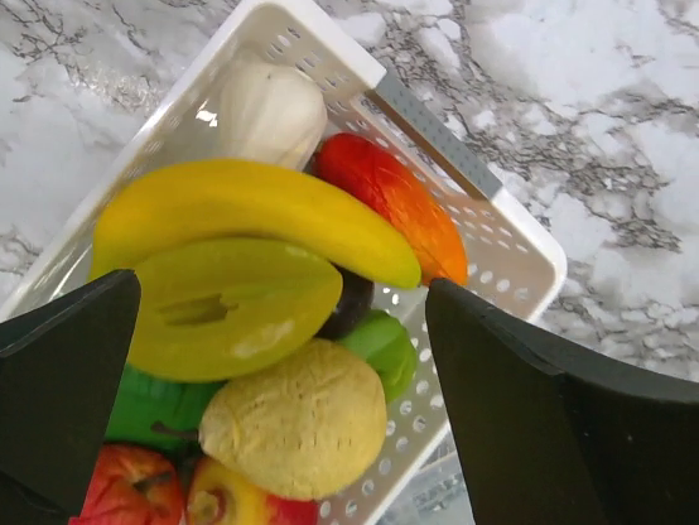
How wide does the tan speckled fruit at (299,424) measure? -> 0.079 m
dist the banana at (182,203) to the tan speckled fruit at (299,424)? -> 0.104 m
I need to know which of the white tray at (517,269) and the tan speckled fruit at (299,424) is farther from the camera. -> the white tray
